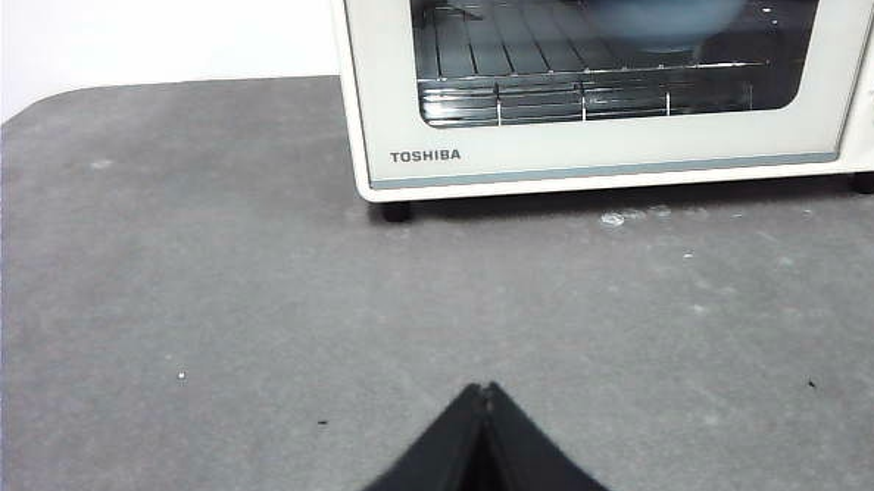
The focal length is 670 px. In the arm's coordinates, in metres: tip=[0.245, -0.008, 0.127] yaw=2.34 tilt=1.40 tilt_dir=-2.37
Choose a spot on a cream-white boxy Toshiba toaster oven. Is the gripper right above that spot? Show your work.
Cream-white boxy Toshiba toaster oven: at (618, 159)
Spot straight below the gripper: below the picture
Gap right in the picture ≈ 0.080 m
Gap up in the picture ≈ 0.295 m
Picture right, in the arm's axes = (cos(yaw), sin(yaw)) = (cos(2.34), sin(2.34)) = (-0.696, 0.718)
Picture up, in the arm's axes = (-sin(yaw), cos(yaw)) = (-0.718, -0.696)
Move = gap right · picture right + gap up · picture up = 0.080 · (-0.696, 0.718) + 0.295 · (-0.718, -0.696) = (-0.267, -0.148) m
New position = tip + move = (0.245, -0.008) + (-0.267, -0.148) = (-0.022, -0.156) m
Length of the move = √((-0.267)² + (-0.148)²) = 0.305 m
Lined up (within 0.02 m)? 0.305 ≥ 0.02, so no
